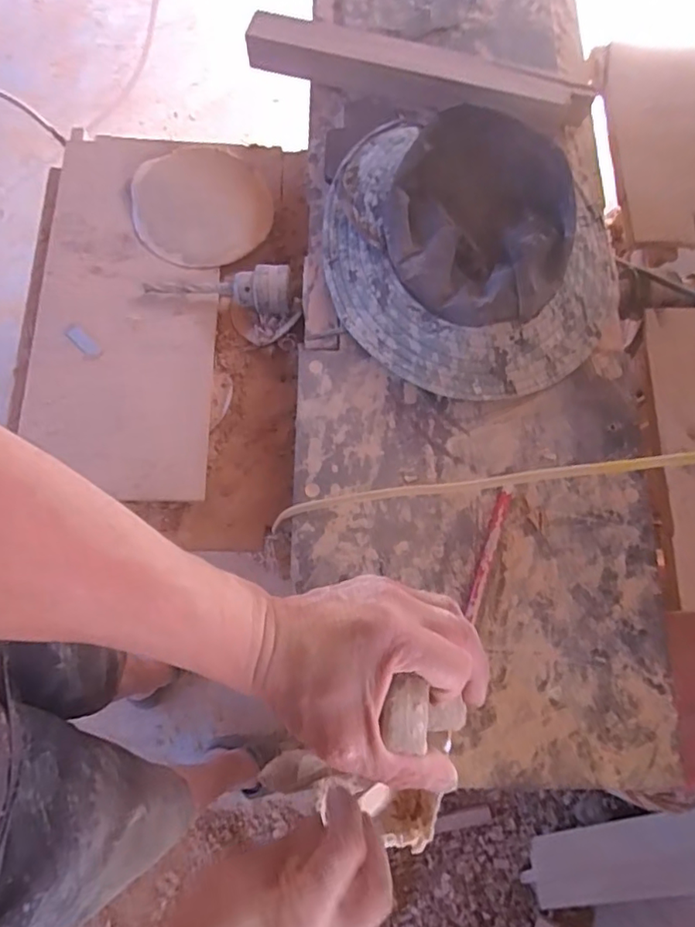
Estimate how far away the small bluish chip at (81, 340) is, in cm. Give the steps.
Edges: (68, 327), (97, 356)
Physical size ≈ 4.7 cm
Apparent size = √((97 - 68)² + (356 - 327)²) = 41 px
Focal length ≈ 560 px
Depth = focal length · physical size / apparent size = 560 · 4.7 / 41 = 64.2 cm
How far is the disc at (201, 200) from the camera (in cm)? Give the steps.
Edges: (130, 207), (274, 207)
Physical size ≈ 17.5 cm
Apparent size = 274 - 130 = 144 px
Depth = focal length · physical size / apparent size = 560 · 17.5 / 144 = 68.1 cm
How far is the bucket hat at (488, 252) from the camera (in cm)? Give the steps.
Edges: (322, 256), (614, 256)
Physical size ≈ 29.6 cm
Apparent size = 614 - 322 = 292 px
Depth = focal length · physical size / apparent size = 560 · 29.6 / 292 = 56.8 cm
